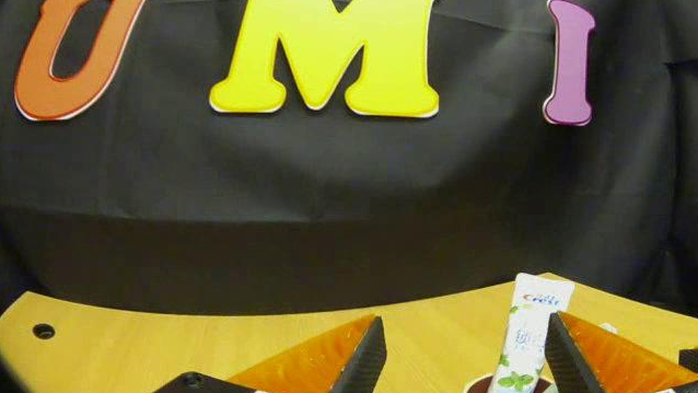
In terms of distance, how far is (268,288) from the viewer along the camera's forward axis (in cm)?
50.6

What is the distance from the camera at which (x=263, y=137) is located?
1.565 feet

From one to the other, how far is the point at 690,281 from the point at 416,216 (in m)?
0.736

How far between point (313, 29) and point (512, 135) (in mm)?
378

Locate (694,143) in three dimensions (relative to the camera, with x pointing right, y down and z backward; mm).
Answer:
(776, -134, -502)

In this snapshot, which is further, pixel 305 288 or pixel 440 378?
pixel 305 288

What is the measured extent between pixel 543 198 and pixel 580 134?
17.0 centimetres

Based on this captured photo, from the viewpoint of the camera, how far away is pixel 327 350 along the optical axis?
11.9cm

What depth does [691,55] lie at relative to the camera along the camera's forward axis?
0.470m

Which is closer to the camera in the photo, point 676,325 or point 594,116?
point 676,325

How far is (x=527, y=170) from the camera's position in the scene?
0.556 m

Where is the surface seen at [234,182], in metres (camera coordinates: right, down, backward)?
(-0.162, -0.020, -0.471)

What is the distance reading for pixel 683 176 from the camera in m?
0.544

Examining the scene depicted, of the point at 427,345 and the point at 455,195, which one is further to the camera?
the point at 455,195

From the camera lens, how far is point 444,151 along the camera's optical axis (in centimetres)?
51.8

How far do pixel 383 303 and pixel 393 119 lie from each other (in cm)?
33.3

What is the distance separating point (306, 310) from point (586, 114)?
641 millimetres

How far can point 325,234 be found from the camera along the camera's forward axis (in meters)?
0.510

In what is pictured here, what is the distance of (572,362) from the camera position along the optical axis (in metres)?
0.088

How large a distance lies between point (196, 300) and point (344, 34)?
0.492 metres

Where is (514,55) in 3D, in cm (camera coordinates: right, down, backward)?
(26.7, -27.8, -50.3)
